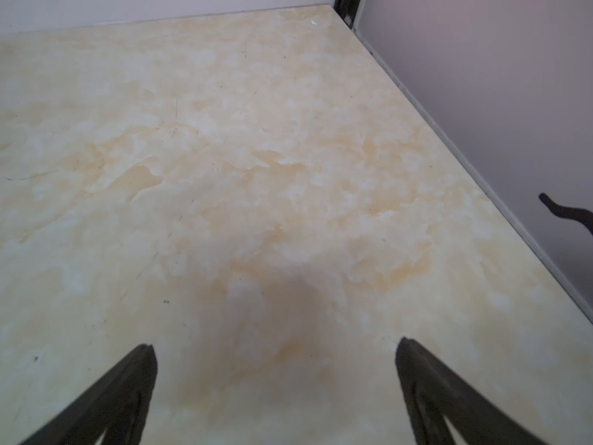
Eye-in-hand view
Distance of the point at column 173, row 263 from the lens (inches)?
roughly 7 in
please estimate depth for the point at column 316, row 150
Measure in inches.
roughly 9 in
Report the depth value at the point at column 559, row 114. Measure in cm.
roughly 24 cm
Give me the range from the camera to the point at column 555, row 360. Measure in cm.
roughly 18 cm
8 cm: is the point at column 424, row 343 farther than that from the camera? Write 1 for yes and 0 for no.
1
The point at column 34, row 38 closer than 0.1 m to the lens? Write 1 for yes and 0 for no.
0
